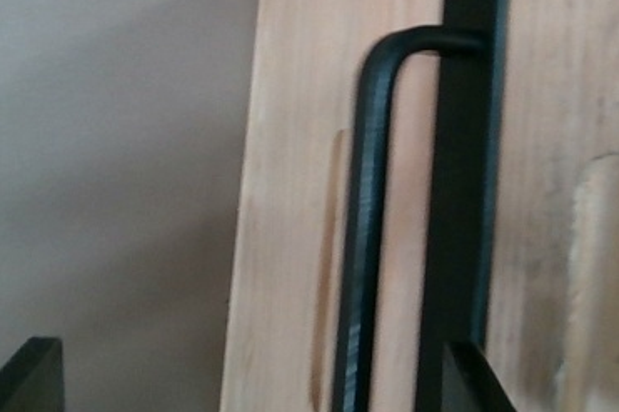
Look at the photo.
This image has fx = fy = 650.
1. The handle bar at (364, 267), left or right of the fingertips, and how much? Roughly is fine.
right 3 centimeters
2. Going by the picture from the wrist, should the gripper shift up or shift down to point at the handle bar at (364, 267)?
up
